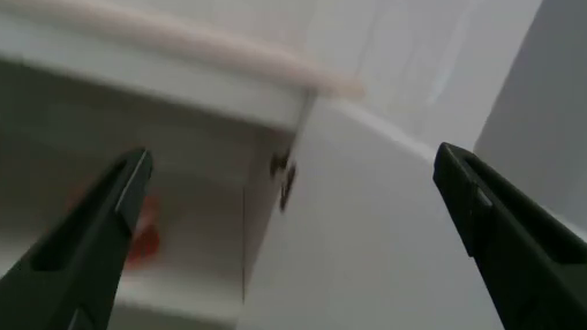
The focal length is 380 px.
- the spot at <149, 219> depth: 59.1 cm
- distance camera to the spot at <356, 203>: 29.7 cm
- depth of the spot at <100, 210>: 9.1 cm
- the spot at <257, 102> distance from lens: 42.4 cm
